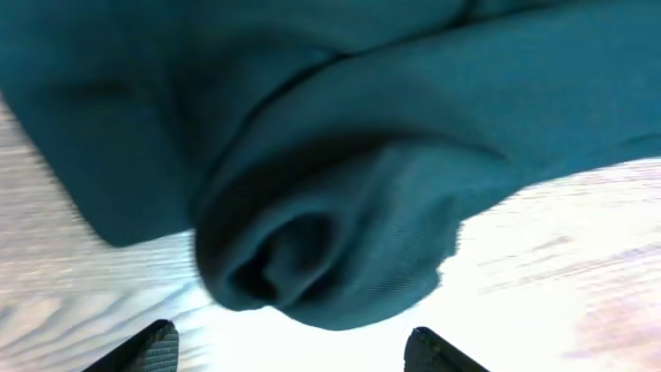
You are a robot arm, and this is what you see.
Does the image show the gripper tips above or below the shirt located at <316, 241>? below
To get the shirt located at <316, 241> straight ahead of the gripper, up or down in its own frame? down
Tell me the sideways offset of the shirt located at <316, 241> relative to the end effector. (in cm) right by 1.2 cm
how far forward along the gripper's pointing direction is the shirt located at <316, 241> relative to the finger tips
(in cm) 9.2 cm
